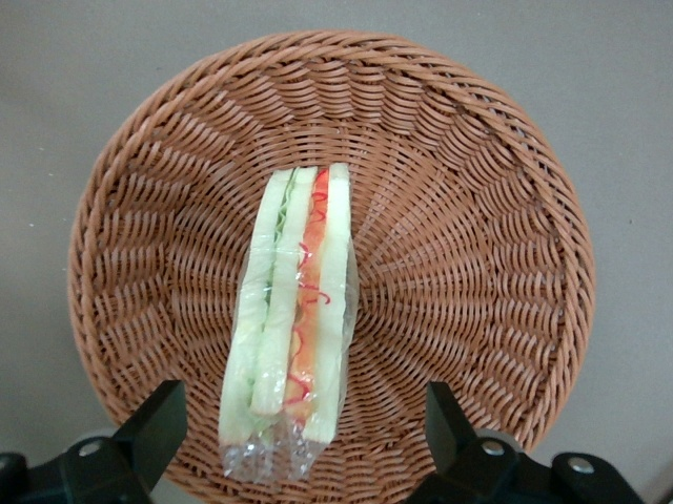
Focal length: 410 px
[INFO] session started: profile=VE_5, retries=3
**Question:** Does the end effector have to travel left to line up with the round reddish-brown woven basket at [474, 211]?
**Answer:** Nope

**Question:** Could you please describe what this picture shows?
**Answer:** A wrapped sandwich lies in a round woven basket on a grey surface, with two black gripper fingers at the bottom edge of the view.

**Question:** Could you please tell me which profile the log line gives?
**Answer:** VE_5

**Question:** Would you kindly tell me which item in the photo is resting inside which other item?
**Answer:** The wrapped sandwich is resting inside the woven basket.

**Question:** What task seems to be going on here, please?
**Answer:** The gripper seems to be picking up a sandwich from a basket or placing it there.

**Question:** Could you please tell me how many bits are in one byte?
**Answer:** Eight bits

